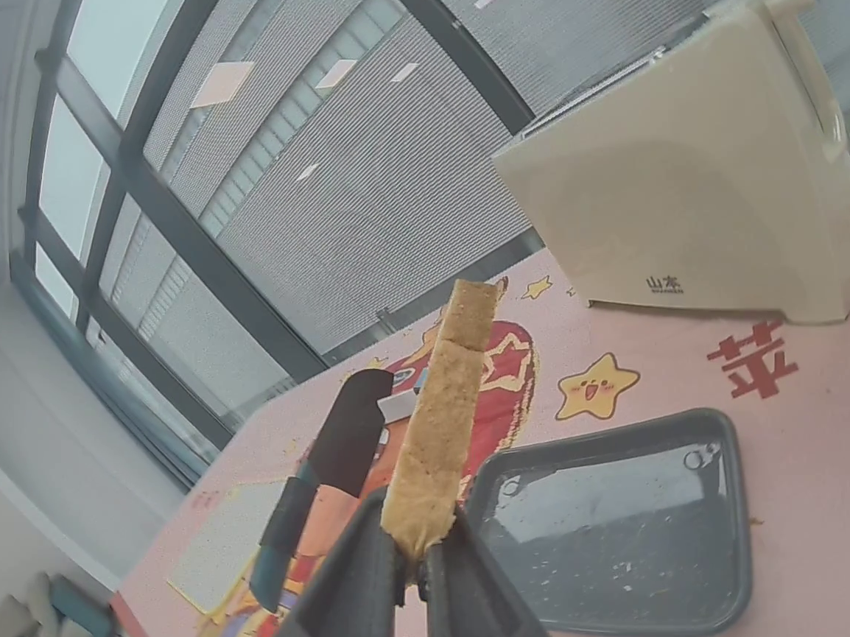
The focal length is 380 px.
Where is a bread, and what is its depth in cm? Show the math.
Pixel: (437, 417)
Opposite edges: (412, 413), (473, 426)
Size in the image = sqrt((473 - 412)^2 + (426 - 413)^2) = 62 px
Physical size ≈ 1.4 cm
Depth = focal length * physical size / size in the image = 380 * 1.4 / 62 = 8.6 cm
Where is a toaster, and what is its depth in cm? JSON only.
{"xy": [700, 174], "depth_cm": 16.2}
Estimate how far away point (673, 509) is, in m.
0.138
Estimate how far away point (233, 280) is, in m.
1.774
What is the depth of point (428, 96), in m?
1.132
